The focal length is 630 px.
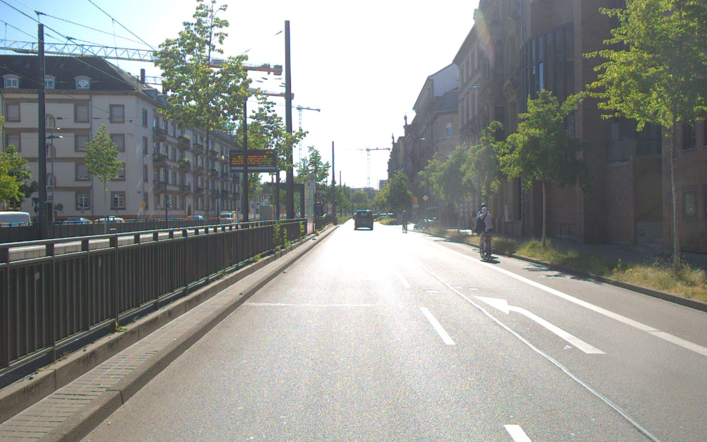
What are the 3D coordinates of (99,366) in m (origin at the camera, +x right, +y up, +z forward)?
(-2.30, -1.25, 5.76)

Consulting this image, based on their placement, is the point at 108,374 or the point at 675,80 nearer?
the point at 108,374

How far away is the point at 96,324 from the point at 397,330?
13.2 ft

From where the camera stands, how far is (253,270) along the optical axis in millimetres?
14712

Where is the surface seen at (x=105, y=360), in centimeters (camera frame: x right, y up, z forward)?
(-230, -123, 591)

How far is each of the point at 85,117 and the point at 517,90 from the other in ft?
175

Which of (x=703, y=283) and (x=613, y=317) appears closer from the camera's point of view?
(x=613, y=317)

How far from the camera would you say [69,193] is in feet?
237

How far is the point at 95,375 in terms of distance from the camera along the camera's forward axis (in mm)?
5516

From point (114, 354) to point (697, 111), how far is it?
11471 mm

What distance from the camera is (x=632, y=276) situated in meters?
14.6

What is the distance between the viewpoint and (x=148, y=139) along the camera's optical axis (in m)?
77.2

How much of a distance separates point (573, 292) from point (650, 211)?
39.6ft

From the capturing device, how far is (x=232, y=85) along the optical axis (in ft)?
43.6

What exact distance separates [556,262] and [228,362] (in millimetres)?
15079

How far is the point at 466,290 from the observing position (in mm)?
12978

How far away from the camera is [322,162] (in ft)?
152

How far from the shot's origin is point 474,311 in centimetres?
1027

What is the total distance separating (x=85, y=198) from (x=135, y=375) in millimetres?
73256

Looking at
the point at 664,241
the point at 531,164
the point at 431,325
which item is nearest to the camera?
the point at 431,325

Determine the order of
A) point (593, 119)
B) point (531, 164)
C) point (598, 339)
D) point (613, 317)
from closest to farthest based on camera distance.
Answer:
point (598, 339)
point (613, 317)
point (531, 164)
point (593, 119)

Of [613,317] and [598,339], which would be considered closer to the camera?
[598,339]

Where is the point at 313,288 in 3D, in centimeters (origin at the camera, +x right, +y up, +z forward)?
(-81, -132, 1305)
